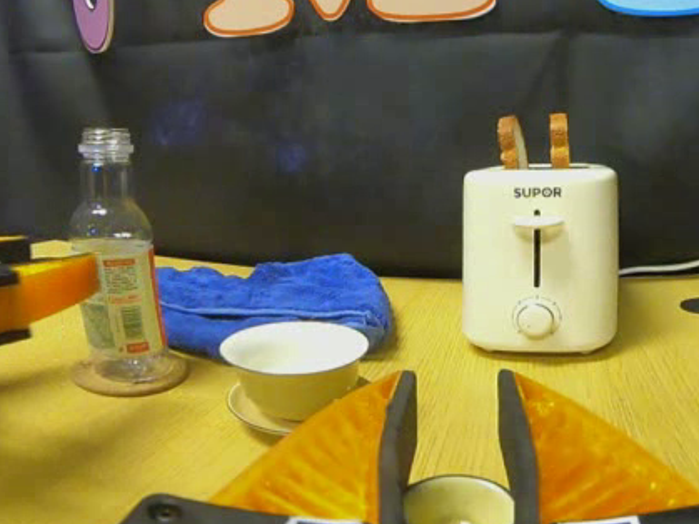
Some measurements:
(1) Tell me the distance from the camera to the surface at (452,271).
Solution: Approximately 71.1 cm
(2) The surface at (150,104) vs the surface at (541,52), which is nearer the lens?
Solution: The surface at (541,52)
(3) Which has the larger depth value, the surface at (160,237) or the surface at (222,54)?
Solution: The surface at (160,237)
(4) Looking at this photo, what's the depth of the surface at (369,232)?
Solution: Approximately 71.7 cm
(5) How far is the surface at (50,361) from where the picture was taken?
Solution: Approximately 42.9 cm
